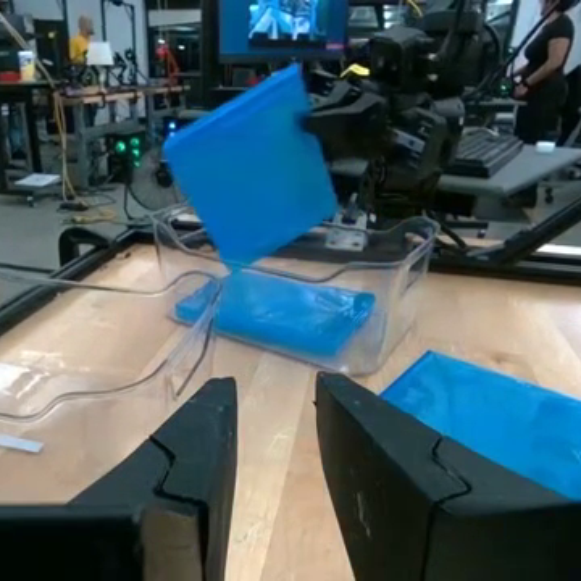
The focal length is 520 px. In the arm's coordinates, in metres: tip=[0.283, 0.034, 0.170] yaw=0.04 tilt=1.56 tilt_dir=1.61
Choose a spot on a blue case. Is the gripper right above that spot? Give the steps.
Blue case: at (576, 446)
Going straight down, the gripper lands: below the image
Gap right in the image ≈ 0.234 m
Gap up in the image ≈ 0.198 m
Image right, in the arm's axes = (cos(yaw), sin(yaw)) = (cos(0.04), sin(0.04)) = (0.999, 0.040)
Image up, in the arm's axes = (-sin(yaw), cos(yaw)) = (-0.040, 0.999)
Move = gap right * image right + gap up * image up = 0.234 * (0.999, 0.040) + 0.198 * (-0.040, 0.999) = (0.226, 0.207) m
New position = tip + move = (0.283, 0.034) + (0.226, 0.207) = (0.509, 0.241) m
Length of the move = sqrt(0.226^2 + 0.207^2) = 0.306 m
Lined up (within 0.02 m)? 0.306 >= 0.02, so no
